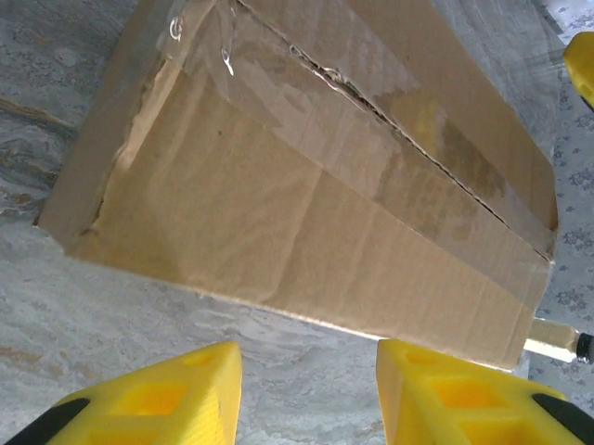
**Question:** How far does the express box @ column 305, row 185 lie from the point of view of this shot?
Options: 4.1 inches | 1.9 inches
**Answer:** 4.1 inches

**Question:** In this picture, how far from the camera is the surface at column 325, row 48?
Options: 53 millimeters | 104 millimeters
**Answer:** 104 millimeters

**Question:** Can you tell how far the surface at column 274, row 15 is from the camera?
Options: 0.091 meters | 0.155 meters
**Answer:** 0.091 meters

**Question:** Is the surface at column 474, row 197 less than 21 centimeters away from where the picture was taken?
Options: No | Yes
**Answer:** Yes

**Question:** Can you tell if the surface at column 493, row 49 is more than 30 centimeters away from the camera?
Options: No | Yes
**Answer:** Yes

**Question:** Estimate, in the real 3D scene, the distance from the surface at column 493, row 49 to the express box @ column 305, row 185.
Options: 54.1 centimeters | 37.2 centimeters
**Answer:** 54.1 centimeters

